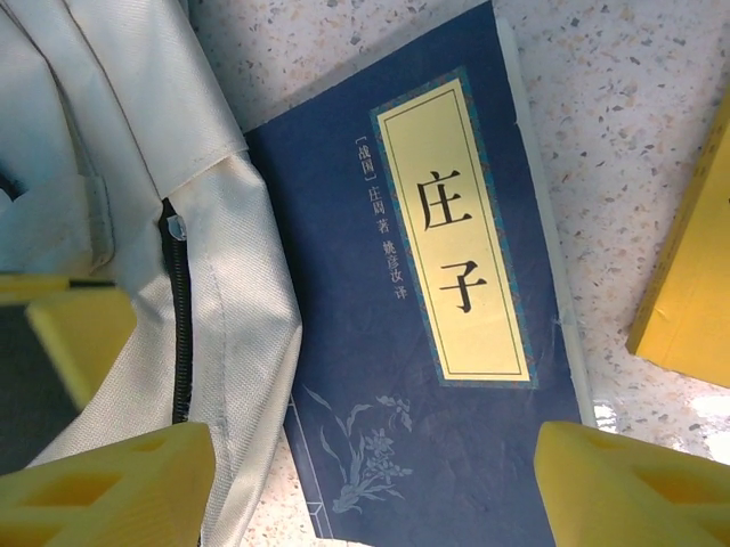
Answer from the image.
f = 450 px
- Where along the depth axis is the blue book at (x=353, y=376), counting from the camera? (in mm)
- About 178 mm.
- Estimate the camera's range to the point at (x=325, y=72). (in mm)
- About 177 mm.
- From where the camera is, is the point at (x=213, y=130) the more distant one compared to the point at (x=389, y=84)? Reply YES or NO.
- YES.
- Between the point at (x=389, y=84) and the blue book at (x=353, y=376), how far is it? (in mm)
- About 108 mm.
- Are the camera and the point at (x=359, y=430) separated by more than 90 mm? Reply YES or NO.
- YES.
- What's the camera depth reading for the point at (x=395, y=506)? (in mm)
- About 183 mm.
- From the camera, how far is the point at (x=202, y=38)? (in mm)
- About 195 mm.
